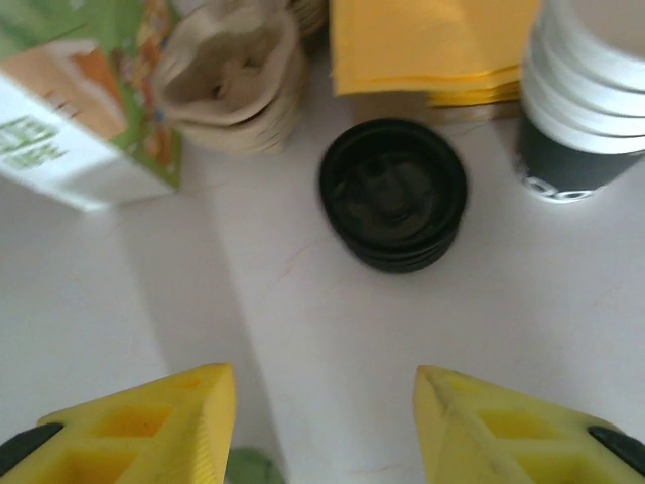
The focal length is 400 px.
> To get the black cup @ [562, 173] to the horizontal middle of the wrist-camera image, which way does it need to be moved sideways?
Left.
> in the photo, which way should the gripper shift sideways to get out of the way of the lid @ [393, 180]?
Left.
